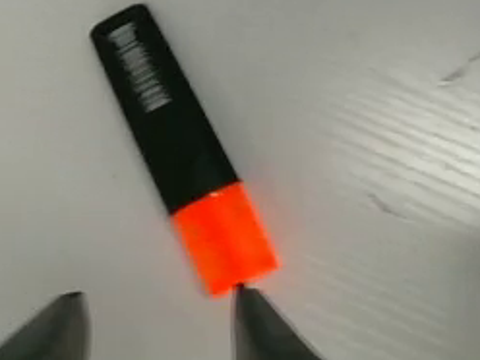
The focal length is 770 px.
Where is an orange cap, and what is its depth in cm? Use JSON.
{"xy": [223, 235], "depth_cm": 25.2}
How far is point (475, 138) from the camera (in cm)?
25.5
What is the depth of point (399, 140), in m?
0.259
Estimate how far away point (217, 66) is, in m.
0.269
